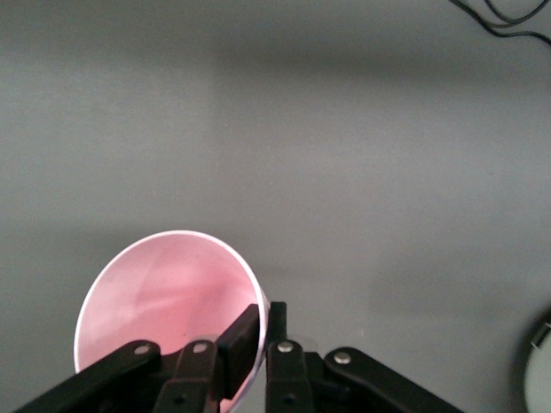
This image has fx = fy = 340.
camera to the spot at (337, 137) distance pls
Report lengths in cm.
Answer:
40.1 cm
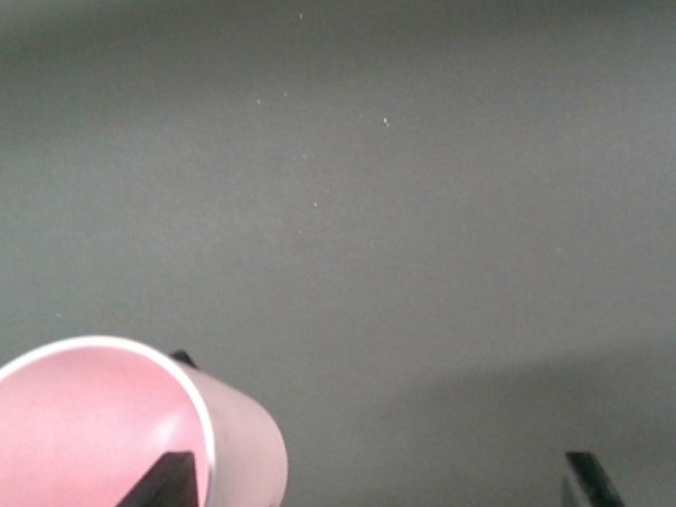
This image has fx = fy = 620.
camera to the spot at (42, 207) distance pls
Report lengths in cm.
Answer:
54.6 cm
